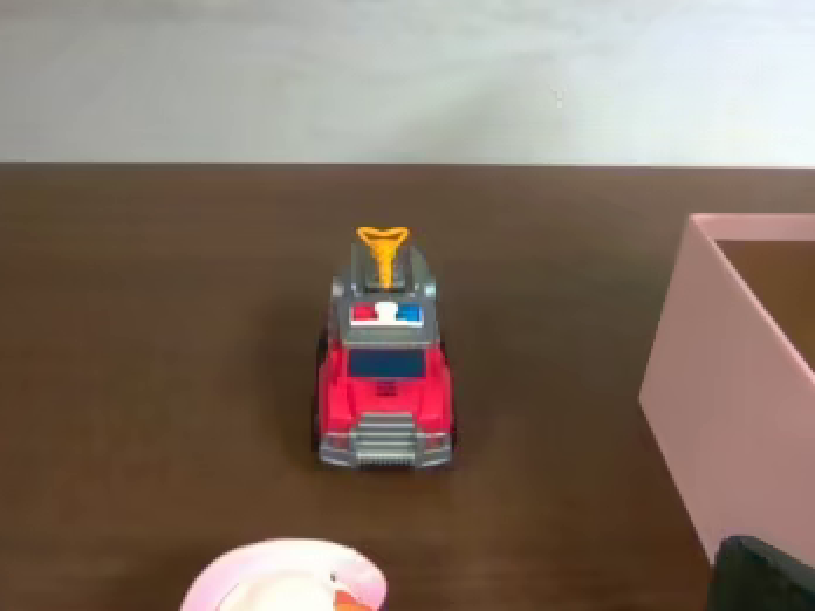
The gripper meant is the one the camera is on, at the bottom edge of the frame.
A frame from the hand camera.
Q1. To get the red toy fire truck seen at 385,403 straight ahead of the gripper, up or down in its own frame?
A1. down

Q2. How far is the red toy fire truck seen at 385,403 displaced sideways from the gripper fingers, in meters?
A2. 0.013 m right

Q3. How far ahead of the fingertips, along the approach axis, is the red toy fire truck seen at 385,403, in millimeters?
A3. 204 mm

